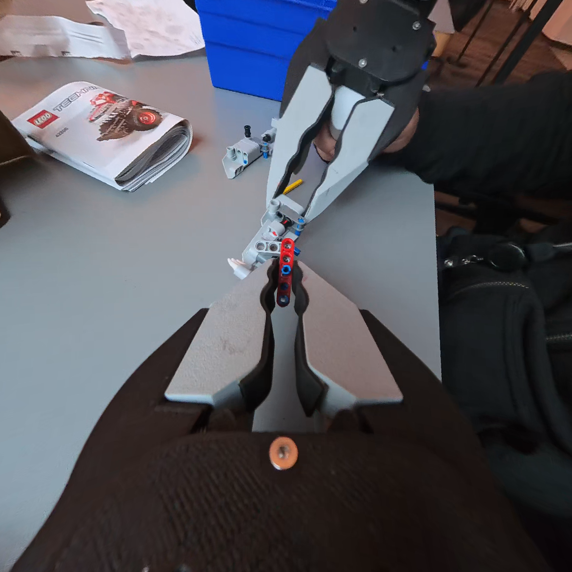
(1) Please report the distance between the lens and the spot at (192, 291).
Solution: Depth: 18.5 cm.
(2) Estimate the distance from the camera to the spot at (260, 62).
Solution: It's about 31.4 cm away.
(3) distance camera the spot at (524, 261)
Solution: Its depth is about 22.2 cm.
